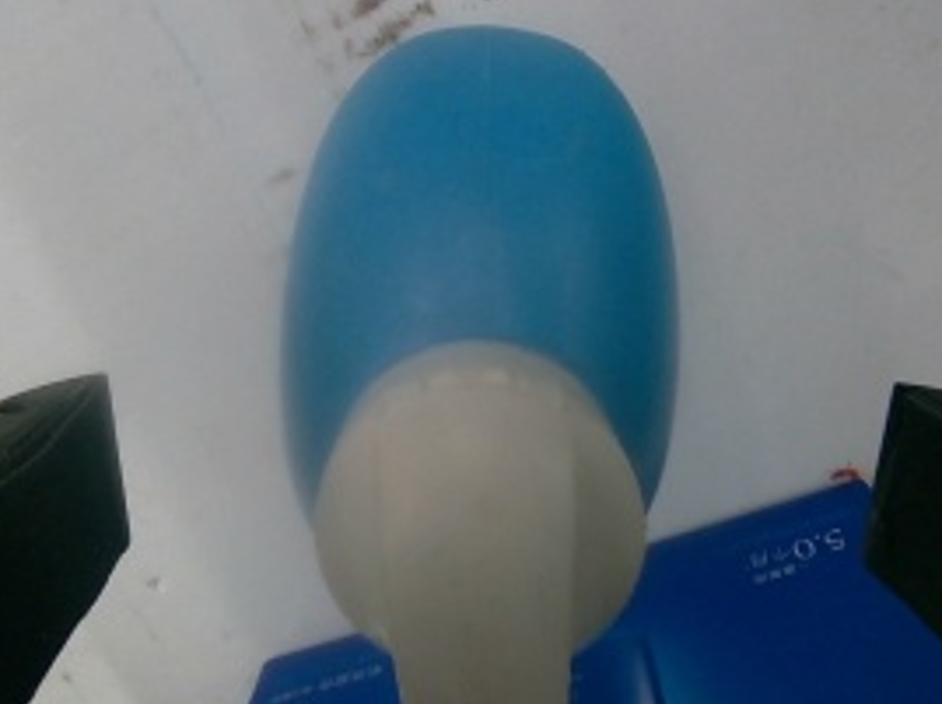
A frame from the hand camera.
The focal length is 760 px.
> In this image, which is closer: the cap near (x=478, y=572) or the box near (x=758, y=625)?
The cap is nearer the lens.
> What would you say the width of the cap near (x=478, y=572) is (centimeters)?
I'd say 3.1 centimeters.
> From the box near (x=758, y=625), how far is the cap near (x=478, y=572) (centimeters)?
My estimate is 20.4 centimeters.
